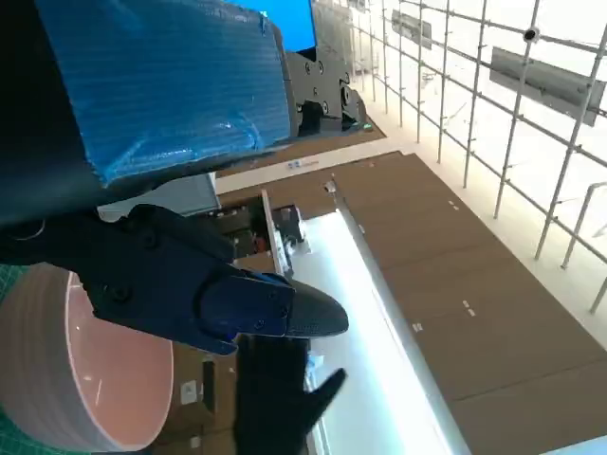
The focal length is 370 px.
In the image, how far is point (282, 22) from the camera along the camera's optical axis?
1156mm

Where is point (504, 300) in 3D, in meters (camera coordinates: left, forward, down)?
(-1.175, 2.151, 0.414)

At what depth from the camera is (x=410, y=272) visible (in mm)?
2449

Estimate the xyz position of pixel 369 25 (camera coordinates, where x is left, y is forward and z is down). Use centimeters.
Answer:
(-80.3, 441.9, -245.3)

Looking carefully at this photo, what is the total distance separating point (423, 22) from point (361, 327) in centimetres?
292.3

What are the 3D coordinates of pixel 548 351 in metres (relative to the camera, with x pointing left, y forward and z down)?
(-1.256, 1.876, 0.619)

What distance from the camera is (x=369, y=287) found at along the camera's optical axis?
8.405 feet

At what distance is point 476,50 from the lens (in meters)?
2.929

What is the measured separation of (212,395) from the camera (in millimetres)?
1968

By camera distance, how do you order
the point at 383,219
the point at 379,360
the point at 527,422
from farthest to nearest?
the point at 383,219, the point at 379,360, the point at 527,422

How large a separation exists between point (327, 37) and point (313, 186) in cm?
256.9

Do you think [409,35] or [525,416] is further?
[409,35]

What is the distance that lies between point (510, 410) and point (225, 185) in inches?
118.00

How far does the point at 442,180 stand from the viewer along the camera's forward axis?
3185mm

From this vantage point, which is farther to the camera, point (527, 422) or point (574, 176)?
point (574, 176)

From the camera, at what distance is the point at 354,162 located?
3.639 m

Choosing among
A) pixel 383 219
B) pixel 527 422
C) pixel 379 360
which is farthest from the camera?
pixel 383 219

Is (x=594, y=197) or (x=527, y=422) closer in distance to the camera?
(x=527, y=422)

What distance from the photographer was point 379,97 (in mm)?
4671

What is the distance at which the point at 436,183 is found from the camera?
3.155 meters

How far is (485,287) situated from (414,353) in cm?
62.6

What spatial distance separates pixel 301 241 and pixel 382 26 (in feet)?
9.277

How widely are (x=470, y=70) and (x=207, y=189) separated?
2.901 metres
